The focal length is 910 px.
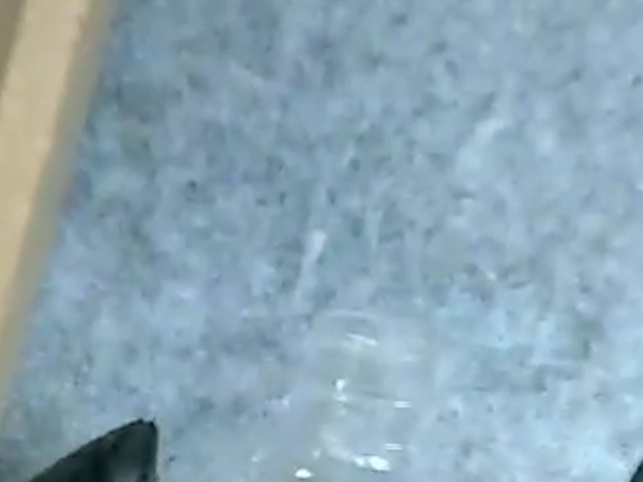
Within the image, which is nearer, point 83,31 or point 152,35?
point 83,31

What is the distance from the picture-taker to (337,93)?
129 millimetres

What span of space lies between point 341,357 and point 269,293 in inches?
0.58

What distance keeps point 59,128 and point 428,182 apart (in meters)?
0.060

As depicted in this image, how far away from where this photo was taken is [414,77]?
0.129 m

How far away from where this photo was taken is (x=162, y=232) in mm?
130

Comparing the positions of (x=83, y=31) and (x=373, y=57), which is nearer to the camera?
(x=83, y=31)

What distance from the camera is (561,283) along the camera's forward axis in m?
0.136

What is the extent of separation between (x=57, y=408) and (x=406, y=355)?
5.3cm

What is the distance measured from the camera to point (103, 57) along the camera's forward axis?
12.5 cm

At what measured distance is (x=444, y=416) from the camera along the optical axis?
138 mm

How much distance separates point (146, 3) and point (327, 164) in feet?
0.110

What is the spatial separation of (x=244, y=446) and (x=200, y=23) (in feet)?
0.205

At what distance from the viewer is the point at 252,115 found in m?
0.128

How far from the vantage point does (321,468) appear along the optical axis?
138 millimetres

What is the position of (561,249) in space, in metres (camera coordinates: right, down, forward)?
(0.035, 0.001, 0.135)

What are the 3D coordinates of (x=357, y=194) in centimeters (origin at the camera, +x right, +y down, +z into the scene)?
(0.5, -0.7, 13.1)

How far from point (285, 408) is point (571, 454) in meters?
0.044

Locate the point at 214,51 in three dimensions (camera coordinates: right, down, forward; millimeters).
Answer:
(-15, -26, 126)

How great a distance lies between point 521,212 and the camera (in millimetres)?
134

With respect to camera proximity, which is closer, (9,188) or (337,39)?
(9,188)
